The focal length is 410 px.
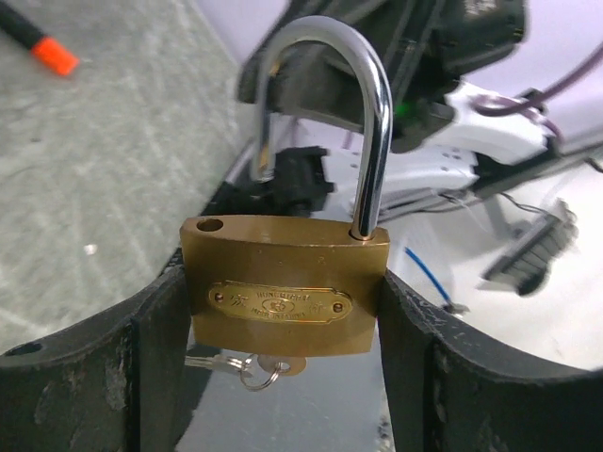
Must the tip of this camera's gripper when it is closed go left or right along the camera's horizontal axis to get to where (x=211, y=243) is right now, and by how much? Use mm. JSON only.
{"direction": "left", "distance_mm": 23}

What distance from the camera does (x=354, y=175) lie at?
49.8cm

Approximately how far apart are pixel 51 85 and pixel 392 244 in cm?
66.9

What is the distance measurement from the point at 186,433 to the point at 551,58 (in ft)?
2.345

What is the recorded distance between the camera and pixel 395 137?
330 millimetres

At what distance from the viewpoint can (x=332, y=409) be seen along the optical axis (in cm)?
63.2

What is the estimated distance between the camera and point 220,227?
0.136m

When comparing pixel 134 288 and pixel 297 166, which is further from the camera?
pixel 297 166

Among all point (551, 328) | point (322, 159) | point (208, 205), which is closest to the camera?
point (322, 159)

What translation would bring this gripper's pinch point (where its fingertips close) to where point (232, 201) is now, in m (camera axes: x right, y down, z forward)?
(-0.090, -0.051, 0.410)

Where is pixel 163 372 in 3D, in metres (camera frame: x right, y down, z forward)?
(-0.036, 0.039, 0.107)

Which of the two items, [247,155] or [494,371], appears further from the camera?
[247,155]

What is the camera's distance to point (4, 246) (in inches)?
13.19

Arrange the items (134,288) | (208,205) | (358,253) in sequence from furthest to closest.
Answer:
(208,205) → (134,288) → (358,253)

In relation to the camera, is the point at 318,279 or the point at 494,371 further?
the point at 318,279

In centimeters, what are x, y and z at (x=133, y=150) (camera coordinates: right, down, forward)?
(-19.3, -8.7, 46.8)

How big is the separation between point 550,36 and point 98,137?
0.634m

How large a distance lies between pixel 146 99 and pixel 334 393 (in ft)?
1.682

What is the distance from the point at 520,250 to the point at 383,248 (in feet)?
2.067

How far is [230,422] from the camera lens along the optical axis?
1.525 ft

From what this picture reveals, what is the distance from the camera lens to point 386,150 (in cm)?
11.6

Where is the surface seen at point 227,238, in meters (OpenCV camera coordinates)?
(-0.023, 0.004, 0.126)

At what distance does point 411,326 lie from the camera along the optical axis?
96 millimetres

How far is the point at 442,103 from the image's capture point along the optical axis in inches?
13.23

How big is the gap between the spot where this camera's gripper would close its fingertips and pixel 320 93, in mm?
80

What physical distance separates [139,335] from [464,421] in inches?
2.69

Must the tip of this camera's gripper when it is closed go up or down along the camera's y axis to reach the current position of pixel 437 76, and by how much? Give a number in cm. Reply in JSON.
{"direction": "up", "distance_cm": 12.8}
